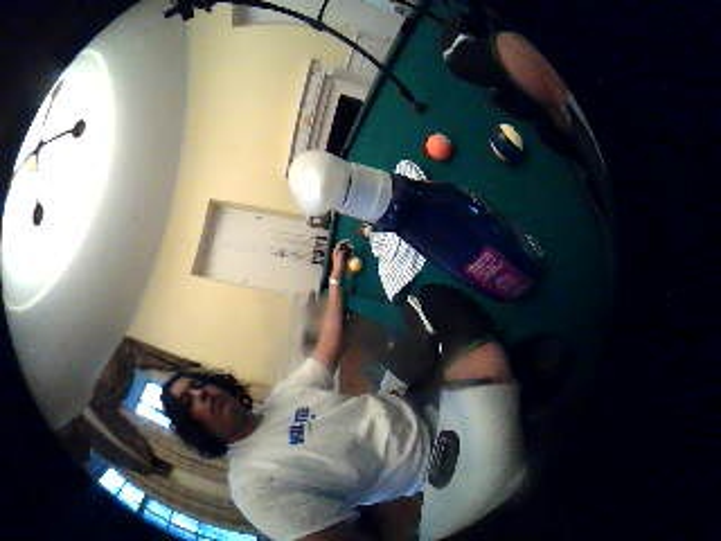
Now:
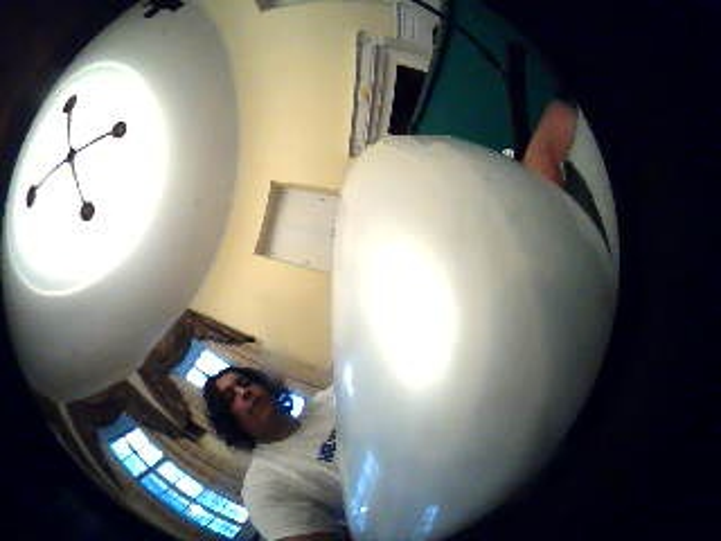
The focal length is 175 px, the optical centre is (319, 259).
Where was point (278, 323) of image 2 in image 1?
[221, 345]
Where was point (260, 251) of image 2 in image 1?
[196, 271]
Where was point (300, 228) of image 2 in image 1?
[238, 247]
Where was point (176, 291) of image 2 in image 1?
[112, 317]
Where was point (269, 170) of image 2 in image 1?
[208, 188]
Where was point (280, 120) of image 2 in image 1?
[224, 139]
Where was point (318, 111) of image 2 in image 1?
[261, 133]
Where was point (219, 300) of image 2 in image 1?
[156, 326]
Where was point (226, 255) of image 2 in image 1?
[161, 277]
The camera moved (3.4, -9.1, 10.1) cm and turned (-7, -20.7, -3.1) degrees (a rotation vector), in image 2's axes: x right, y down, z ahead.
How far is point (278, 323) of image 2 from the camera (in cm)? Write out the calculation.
Same point in image 1: (221, 345)
Lens distortion: too large to triangulate
Depth by eye ~ 267.1 cm
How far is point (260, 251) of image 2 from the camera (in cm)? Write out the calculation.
Same point in image 1: (196, 271)
Lens distortion: too large to triangulate
Depth by eye ~ 334.3 cm
